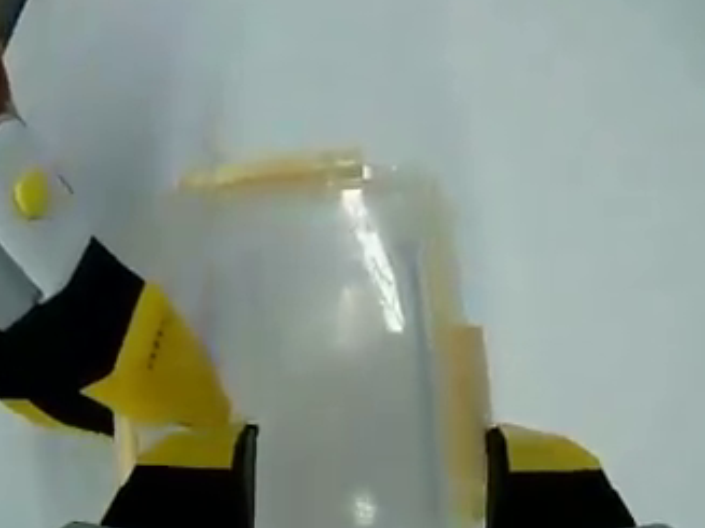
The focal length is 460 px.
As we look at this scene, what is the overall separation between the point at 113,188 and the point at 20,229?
7.37 inches

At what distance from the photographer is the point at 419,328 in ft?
0.674

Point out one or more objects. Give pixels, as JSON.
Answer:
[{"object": "yellow latch", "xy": [460, 395]}, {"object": "clear container", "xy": [330, 397]}]

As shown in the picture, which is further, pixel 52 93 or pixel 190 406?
pixel 52 93

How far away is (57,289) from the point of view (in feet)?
0.229

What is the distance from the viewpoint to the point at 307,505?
18.9 cm

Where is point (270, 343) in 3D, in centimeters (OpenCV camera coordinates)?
(-3.8, 3.7, 20.6)

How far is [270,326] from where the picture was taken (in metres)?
0.208

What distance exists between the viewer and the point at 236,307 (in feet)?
0.692

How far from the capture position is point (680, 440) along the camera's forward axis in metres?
0.183

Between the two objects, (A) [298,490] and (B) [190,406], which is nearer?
(B) [190,406]

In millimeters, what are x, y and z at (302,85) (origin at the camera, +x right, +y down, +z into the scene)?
(-28, -98, 236)

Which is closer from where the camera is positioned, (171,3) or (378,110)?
(378,110)

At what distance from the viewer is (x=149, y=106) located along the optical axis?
239 millimetres

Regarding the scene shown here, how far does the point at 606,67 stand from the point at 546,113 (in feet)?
0.208

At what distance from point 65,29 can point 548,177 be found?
35.1 centimetres

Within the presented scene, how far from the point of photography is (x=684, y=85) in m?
0.229

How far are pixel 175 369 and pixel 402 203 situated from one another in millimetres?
147
